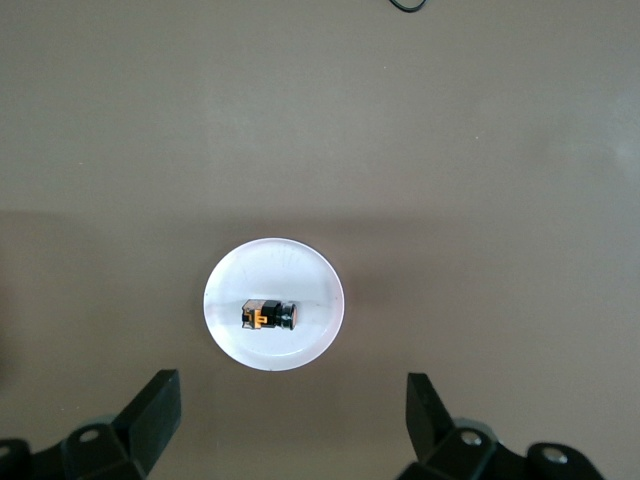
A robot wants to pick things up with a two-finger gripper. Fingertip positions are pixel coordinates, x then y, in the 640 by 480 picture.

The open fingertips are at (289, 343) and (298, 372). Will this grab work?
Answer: Yes

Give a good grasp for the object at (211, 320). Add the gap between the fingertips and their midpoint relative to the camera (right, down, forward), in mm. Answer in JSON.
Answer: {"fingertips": [[198, 290], [224, 295]], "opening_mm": 34, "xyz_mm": [-148, 68, 516]}

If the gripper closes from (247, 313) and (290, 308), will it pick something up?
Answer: No

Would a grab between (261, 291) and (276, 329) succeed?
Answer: Yes

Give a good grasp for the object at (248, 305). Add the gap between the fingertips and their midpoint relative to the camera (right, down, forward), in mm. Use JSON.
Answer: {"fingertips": [[267, 338], [273, 283]], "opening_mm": 77, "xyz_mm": [-70, 93, 518]}

